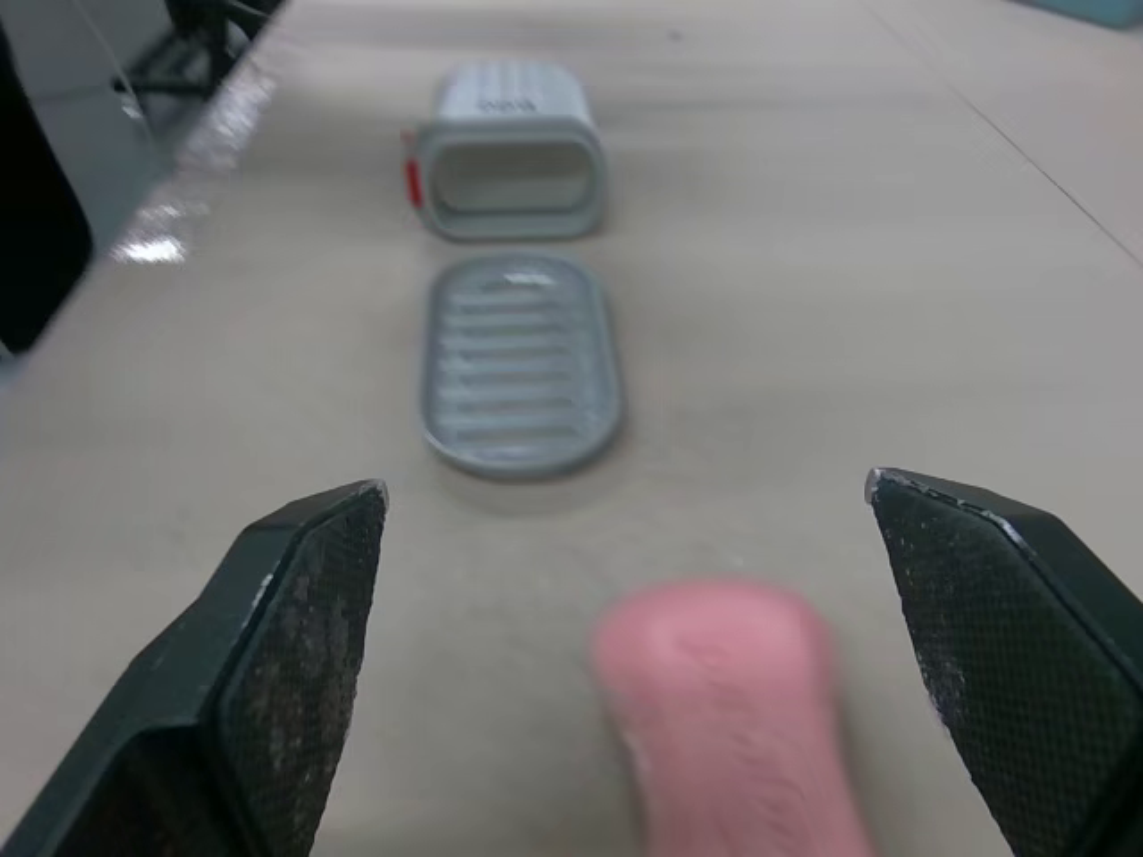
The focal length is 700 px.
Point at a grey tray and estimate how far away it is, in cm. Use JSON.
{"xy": [522, 393], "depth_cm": 19.7}
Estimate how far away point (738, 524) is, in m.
0.169
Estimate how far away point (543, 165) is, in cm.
24.3
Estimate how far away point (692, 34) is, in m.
0.429
